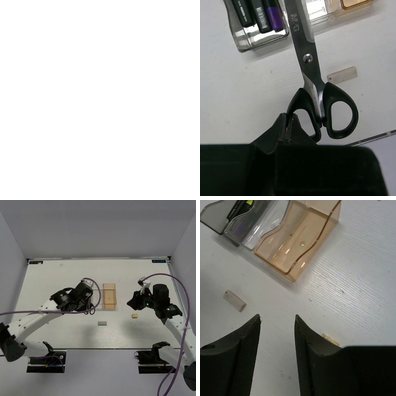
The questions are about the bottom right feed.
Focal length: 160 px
How far to go forward till I'm level with the eraser at column 234, row 301? 13.3 cm
Sideways move to line up with the eraser at column 234, row 301, please. left by 9.9 cm
